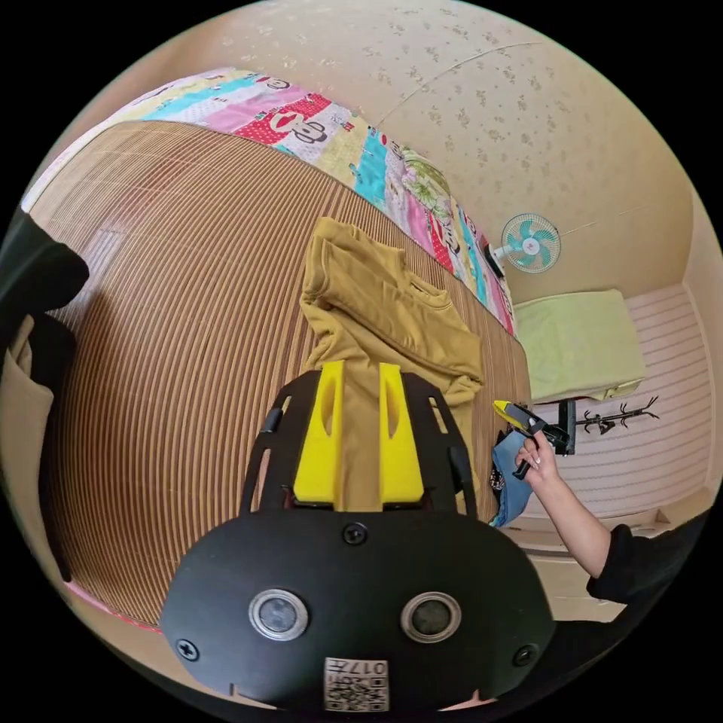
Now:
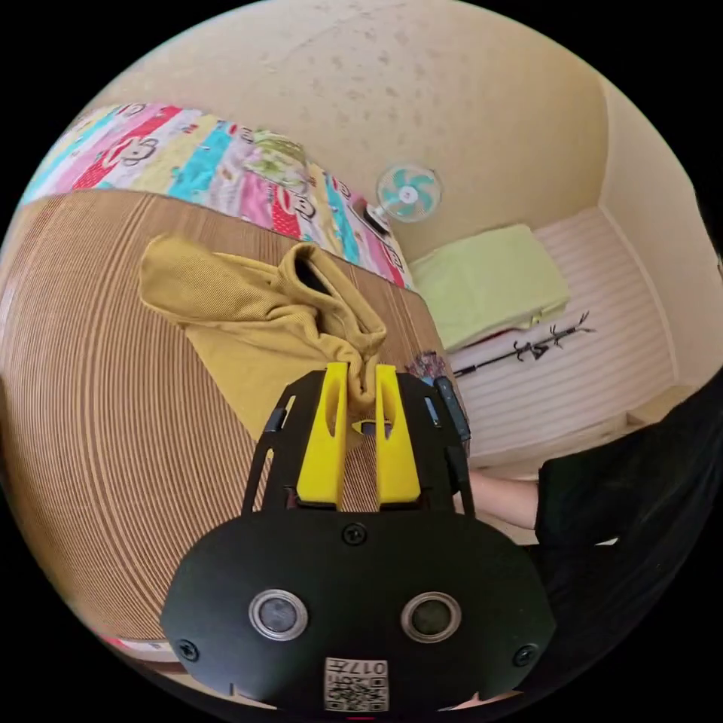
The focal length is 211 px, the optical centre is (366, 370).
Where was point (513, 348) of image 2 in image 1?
[583, 417]
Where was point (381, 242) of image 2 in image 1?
[498, 286]
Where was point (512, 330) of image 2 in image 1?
[587, 399]
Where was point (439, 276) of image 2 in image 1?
[533, 327]
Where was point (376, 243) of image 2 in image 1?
[495, 286]
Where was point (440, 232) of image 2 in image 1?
[544, 284]
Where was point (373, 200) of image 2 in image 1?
[496, 242]
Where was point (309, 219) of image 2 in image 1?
[455, 254]
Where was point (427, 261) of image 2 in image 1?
[525, 308]
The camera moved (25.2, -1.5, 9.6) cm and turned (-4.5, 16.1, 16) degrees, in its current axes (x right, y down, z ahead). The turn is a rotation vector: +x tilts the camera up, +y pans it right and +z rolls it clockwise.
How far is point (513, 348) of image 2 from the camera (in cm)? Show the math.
Match in image 1: (583, 417)
Lens distortion: too large to triangulate
Estimated depth: about 220.8 cm
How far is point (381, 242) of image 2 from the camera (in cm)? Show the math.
Match in image 1: (498, 286)
Lens distortion: too large to triangulate
Estimated depth: about 126.4 cm
